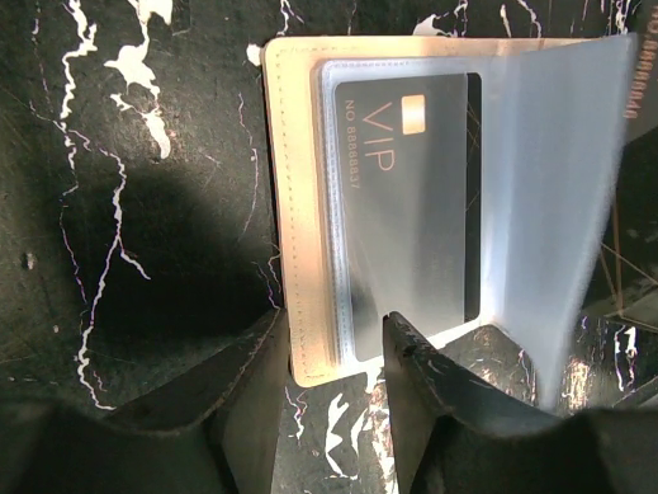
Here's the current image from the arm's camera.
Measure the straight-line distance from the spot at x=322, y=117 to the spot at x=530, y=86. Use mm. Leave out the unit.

68

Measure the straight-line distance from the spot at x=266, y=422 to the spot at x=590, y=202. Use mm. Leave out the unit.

102

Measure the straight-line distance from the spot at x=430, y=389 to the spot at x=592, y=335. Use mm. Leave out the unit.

193

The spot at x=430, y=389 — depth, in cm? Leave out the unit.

8.6

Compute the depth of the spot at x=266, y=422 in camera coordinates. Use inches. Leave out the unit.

4.4

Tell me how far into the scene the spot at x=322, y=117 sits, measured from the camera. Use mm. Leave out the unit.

138

